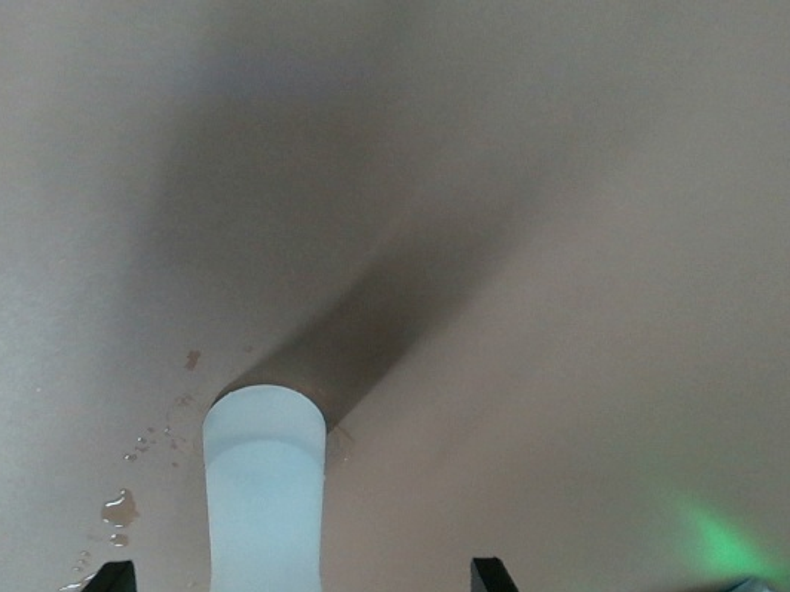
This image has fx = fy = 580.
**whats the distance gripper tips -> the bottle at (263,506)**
around 10.0 centimeters

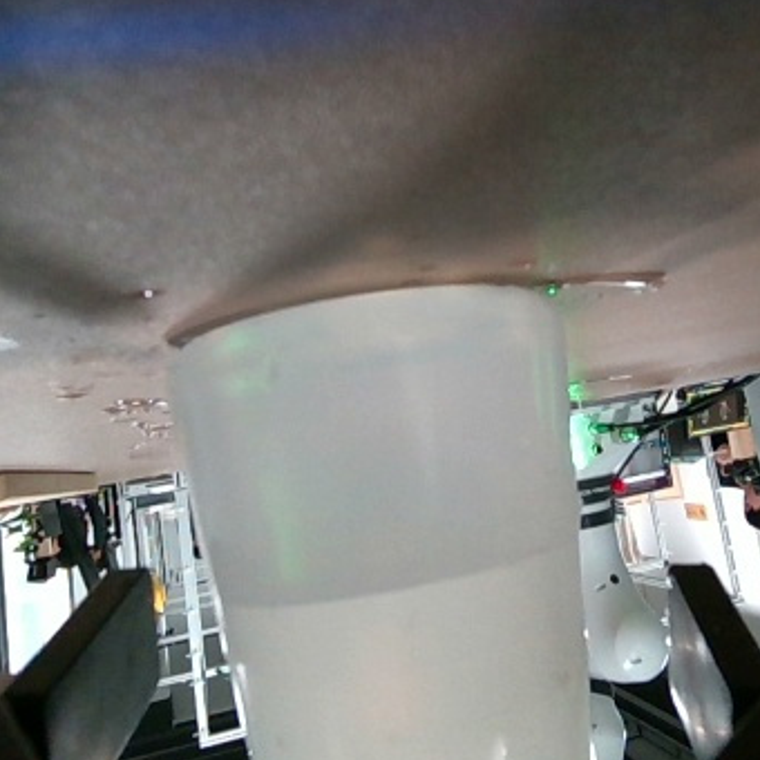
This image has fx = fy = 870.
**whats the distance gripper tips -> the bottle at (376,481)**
around 5.2 centimeters

